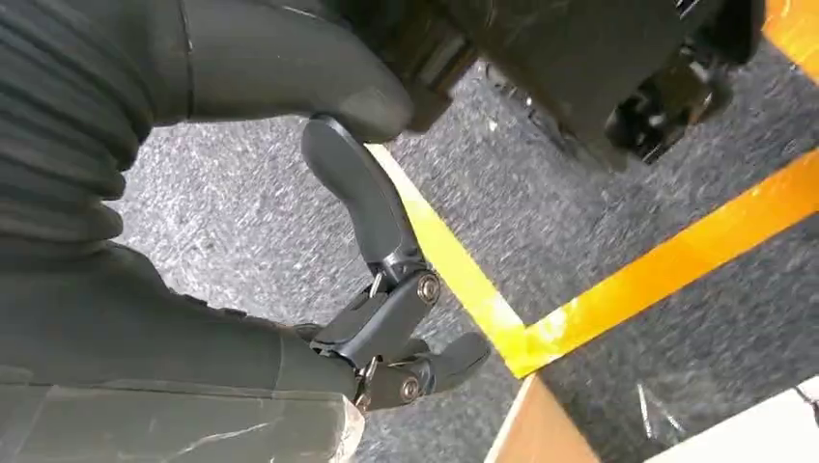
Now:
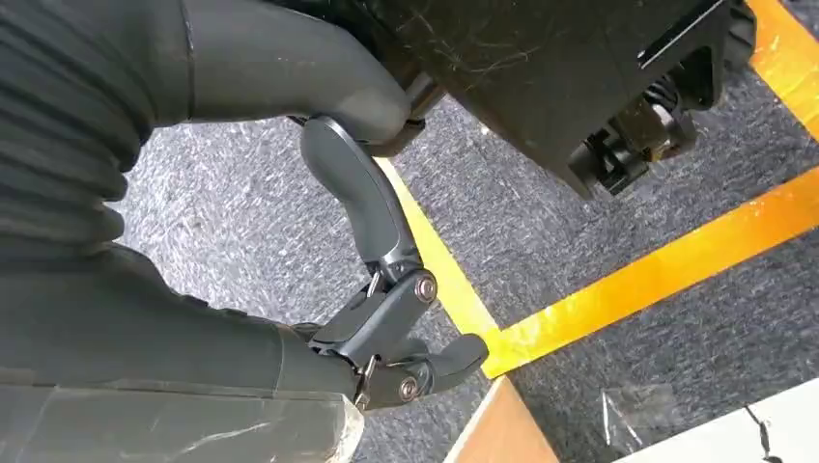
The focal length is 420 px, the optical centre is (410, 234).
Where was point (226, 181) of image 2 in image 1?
[236, 200]
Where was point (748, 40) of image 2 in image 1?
[763, 4]
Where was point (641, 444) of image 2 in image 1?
[685, 434]
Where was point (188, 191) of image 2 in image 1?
[199, 213]
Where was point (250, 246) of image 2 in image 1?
[264, 262]
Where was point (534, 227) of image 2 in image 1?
[552, 218]
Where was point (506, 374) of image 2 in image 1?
[536, 372]
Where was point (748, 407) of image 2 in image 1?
[797, 387]
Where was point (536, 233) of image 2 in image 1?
[554, 225]
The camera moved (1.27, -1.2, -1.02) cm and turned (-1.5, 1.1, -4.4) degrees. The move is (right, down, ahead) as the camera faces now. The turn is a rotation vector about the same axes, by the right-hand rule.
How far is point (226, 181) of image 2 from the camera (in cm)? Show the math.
In image 1: (236, 200)
Lens distortion: small
Corrected for the turn = (236, 200) rotated by (1.5, -1.1, 4.4) degrees = (230, 175)
Parallax in y = 175 − 181 = -6 px, too small to triangulate
Depth ≈ 89.1 cm
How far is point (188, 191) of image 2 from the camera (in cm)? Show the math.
In image 1: (199, 213)
Lens distortion: small
Corrected for the turn = (199, 213) rotated by (1.5, -1.1, 4.4) degrees = (191, 185)
Parallax in y = 185 − 191 = -6 px, too small to triangulate
Depth ≈ 94.0 cm
